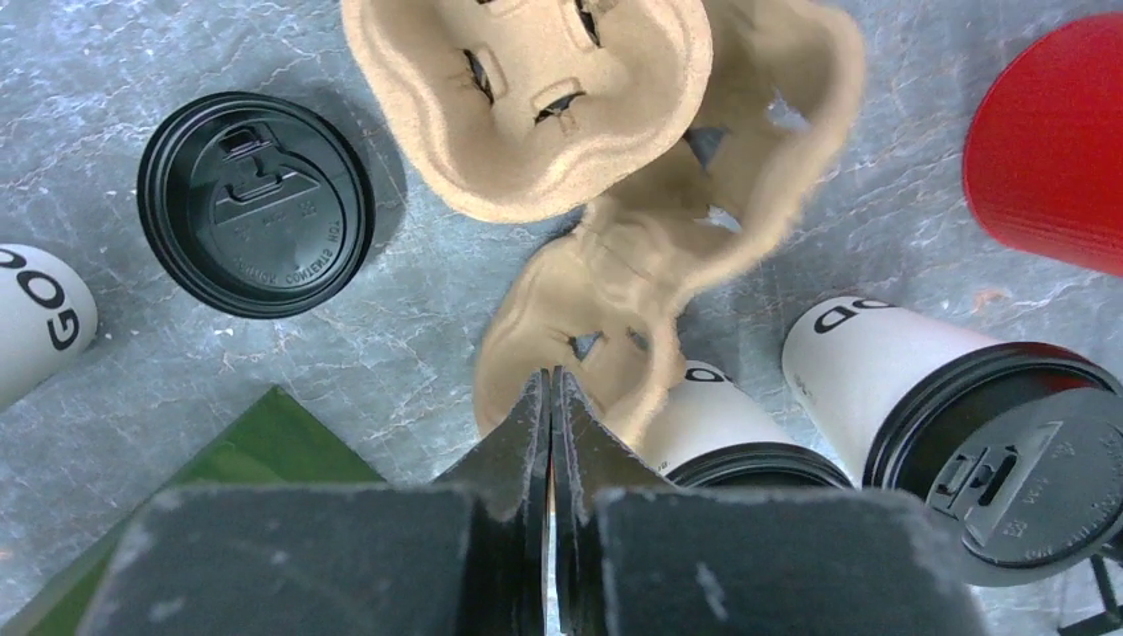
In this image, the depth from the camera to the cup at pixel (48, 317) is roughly 248 mm.
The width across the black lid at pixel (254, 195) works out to 94 mm.
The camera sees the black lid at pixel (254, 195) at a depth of 245 mm.
